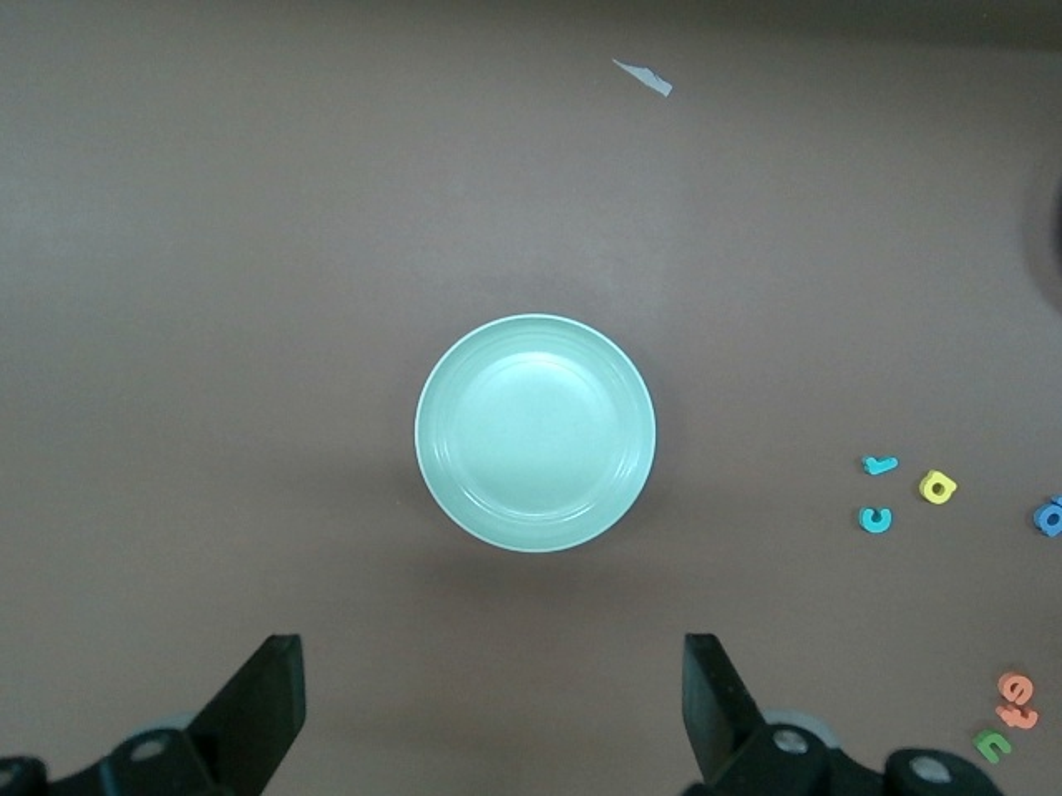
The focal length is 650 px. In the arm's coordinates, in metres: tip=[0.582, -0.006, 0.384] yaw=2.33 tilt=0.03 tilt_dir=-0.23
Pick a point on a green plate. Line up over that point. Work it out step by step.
Green plate: at (536, 423)
Going straight down, the gripper lands at: (537, 430)
Gap right in the picture: about 0.000 m
Gap up in the picture: about 0.006 m
Picture right, in the arm's axes = (cos(yaw), sin(yaw)) = (cos(2.33), sin(2.33)) = (-0.688, 0.725)
Picture up, in the arm's axes = (-sin(yaw), cos(yaw)) = (-0.725, -0.688)
Move = gap right * picture right + gap up * picture up = 0.000 * (-0.688, 0.725) + 0.006 * (-0.725, -0.688) = (-0.004, -0.004) m
New position = tip + move = (0.582, -0.006) + (-0.004, -0.004) = (0.578, -0.010) m
Length of the move = sqrt((-0.004)^2 + (-0.004)^2) = 0.006 m
Lined up already (within 0.02 m)? 0.006 < 0.02, so yes
